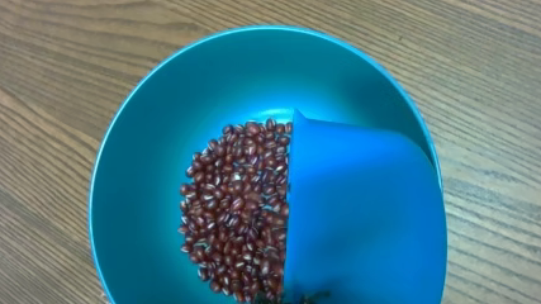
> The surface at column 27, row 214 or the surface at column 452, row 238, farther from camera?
The surface at column 27, row 214
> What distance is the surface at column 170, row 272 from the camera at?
Approximately 235 millimetres
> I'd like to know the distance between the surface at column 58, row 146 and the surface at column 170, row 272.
Approximately 170 millimetres
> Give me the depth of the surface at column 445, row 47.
Approximately 285 millimetres
